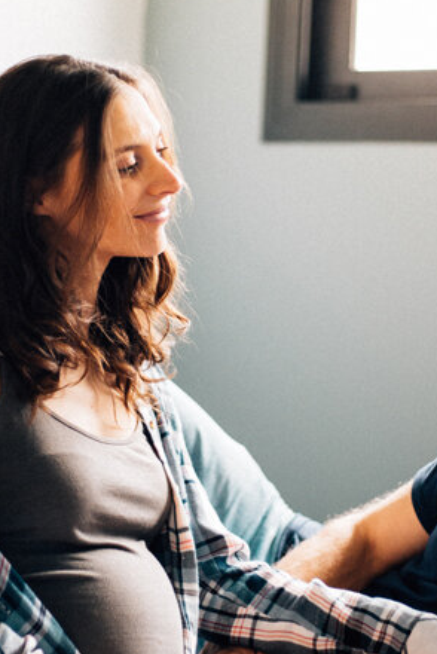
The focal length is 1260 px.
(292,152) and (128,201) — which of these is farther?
(292,152)

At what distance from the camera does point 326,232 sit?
262 cm

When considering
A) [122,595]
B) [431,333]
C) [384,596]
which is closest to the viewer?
[122,595]

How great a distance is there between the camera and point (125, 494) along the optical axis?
1.52 metres

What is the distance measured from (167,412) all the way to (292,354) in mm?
956

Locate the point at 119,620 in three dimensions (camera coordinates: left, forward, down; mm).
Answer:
(113, 1449, 334)

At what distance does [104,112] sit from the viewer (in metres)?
1.54

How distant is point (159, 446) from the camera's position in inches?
64.1

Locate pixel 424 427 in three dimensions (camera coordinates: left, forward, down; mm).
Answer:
(-406, 2496, 197)

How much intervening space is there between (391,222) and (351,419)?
0.41 metres

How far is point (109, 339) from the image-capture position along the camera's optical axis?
5.60 feet

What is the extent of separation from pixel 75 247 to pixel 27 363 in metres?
0.21

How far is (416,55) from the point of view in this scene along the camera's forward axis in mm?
2649

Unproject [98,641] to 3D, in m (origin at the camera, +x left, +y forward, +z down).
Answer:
(0.13, 1.43, 0.35)

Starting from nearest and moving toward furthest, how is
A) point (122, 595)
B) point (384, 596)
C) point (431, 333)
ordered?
point (122, 595) < point (384, 596) < point (431, 333)

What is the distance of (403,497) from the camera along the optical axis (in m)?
1.92

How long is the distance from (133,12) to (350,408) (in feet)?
3.41

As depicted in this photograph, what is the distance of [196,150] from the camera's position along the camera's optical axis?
111 inches

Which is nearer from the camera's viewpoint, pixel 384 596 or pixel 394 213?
pixel 384 596

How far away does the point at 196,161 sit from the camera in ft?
9.28

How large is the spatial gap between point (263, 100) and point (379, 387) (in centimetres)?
67

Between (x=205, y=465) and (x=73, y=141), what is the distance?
73cm
